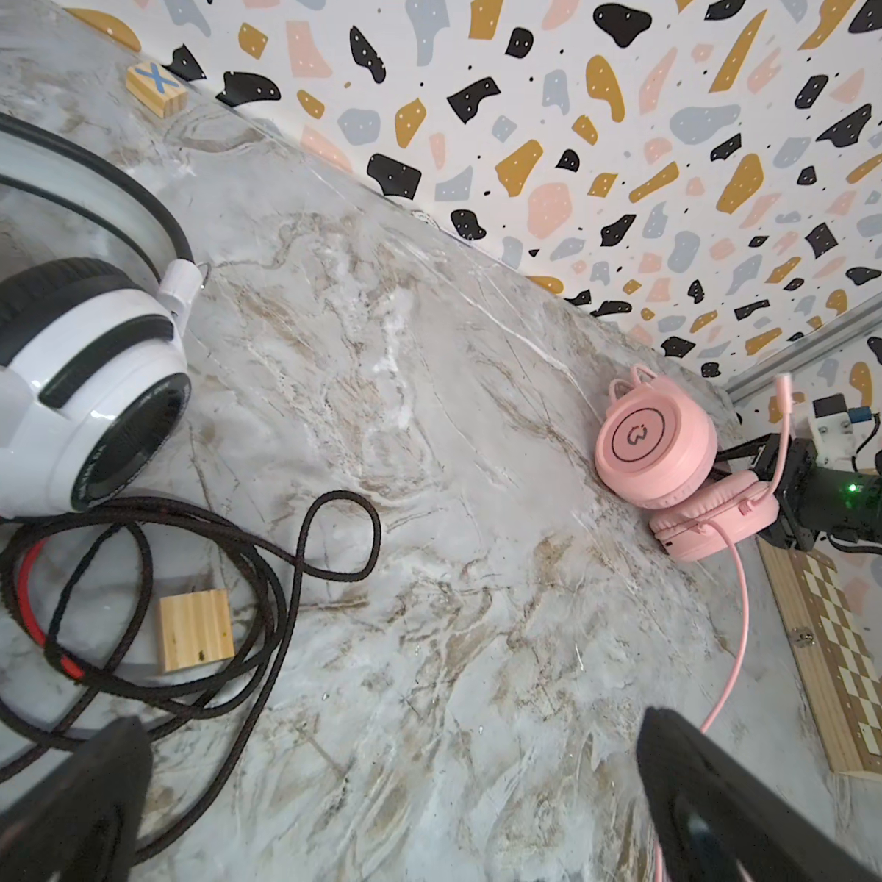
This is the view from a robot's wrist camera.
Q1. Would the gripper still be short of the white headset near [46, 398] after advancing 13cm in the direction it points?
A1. no

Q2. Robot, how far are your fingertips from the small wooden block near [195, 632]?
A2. around 16.0cm

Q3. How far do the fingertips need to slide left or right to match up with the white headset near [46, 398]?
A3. left by 11.2cm

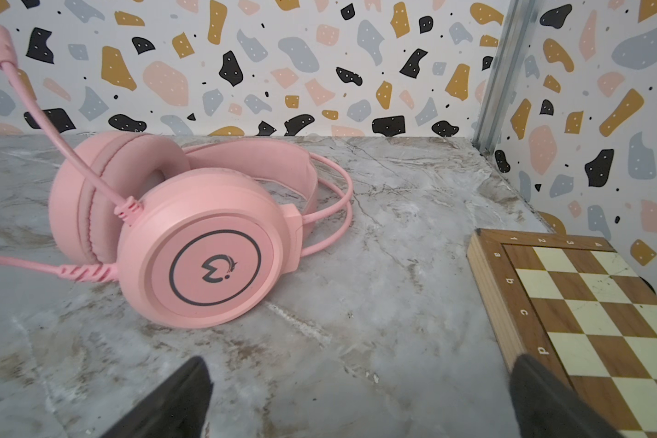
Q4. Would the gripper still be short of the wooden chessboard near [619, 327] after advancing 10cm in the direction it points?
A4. no

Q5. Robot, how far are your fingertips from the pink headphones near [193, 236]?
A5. around 13.0cm

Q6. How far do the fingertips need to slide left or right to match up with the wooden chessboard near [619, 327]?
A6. right by 17.5cm

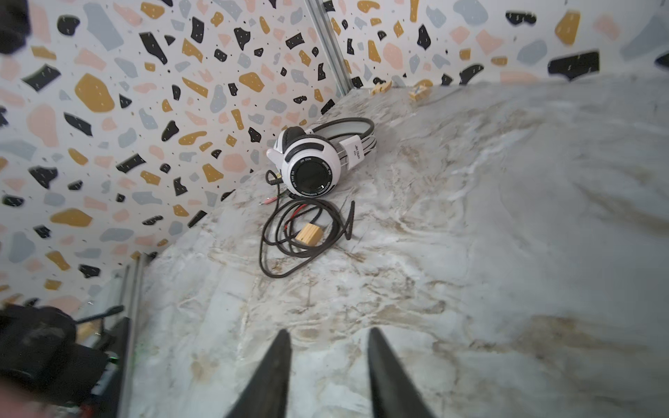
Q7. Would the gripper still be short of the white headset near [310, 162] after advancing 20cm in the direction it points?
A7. yes

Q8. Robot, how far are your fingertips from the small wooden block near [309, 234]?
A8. around 25.1cm

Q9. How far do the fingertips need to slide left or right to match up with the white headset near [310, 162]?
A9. left by 2.4cm

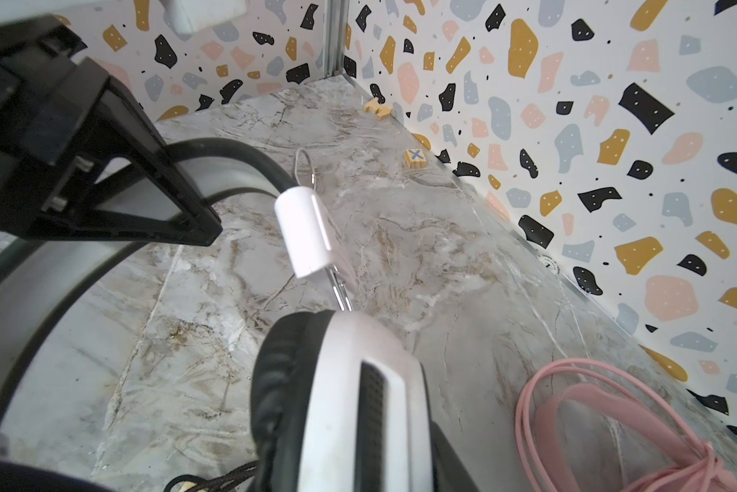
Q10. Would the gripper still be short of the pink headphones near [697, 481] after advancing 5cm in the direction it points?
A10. yes

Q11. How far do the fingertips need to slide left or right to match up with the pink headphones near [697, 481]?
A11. right by 29.0cm

